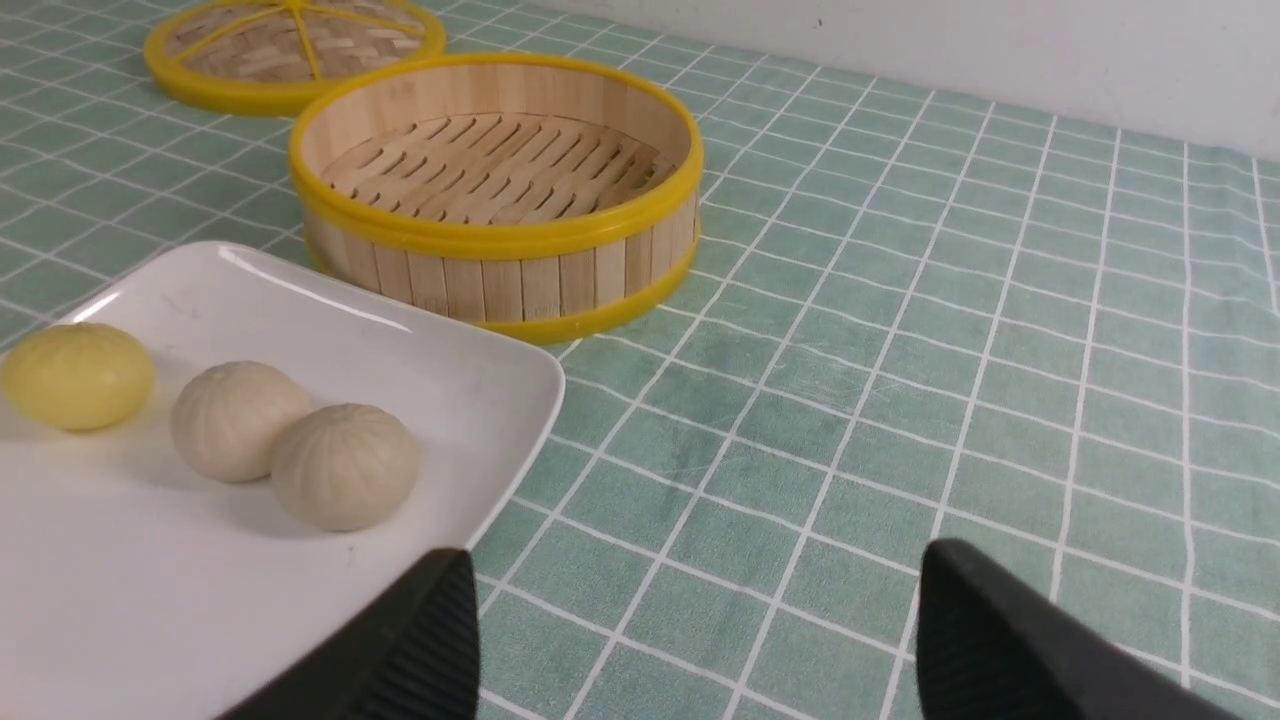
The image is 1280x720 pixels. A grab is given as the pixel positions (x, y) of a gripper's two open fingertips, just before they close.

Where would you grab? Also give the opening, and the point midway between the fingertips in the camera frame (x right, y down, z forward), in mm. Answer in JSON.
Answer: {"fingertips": [[221, 511], [331, 393]], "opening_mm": 69, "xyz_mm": [-156, 30, 374]}

